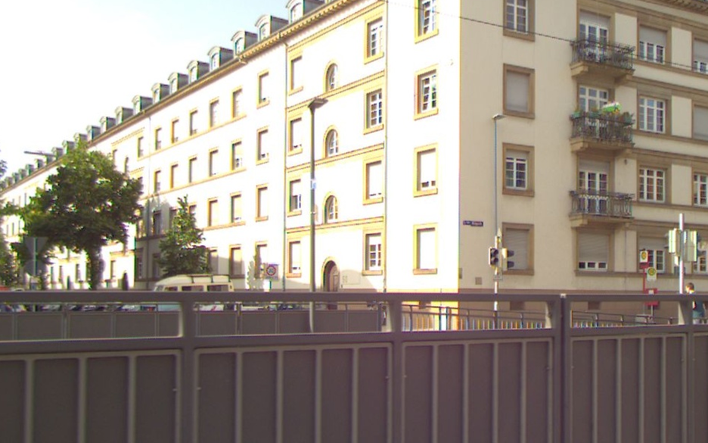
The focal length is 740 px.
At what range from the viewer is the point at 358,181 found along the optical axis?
35.1m

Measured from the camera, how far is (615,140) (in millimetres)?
32401

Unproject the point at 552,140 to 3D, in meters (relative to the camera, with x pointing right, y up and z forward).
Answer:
(8.54, 3.34, 31.67)

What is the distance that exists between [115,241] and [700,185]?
4889 cm

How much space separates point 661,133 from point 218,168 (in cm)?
2722

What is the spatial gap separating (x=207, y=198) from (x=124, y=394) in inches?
1621

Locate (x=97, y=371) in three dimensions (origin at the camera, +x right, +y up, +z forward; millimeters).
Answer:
(-3485, -1983, 10429)

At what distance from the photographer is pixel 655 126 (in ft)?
113

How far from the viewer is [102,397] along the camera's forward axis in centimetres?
1015

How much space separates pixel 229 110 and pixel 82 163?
1370 centimetres

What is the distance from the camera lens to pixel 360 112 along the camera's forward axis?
116ft

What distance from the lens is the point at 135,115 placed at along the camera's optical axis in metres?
63.1

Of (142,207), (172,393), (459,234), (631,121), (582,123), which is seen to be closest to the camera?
(172,393)

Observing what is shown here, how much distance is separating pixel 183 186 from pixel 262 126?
12365 mm

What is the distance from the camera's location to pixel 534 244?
30.9m

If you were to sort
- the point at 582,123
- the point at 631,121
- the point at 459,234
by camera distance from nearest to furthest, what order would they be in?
the point at 459,234
the point at 582,123
the point at 631,121

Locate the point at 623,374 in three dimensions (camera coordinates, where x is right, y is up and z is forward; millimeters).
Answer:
(1118, -608, 2974)

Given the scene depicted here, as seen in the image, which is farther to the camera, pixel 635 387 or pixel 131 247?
pixel 131 247

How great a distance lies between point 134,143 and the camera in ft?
208

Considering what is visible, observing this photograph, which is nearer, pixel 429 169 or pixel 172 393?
pixel 172 393

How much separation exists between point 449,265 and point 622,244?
9.10 metres

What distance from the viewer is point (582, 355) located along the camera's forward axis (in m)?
2.86
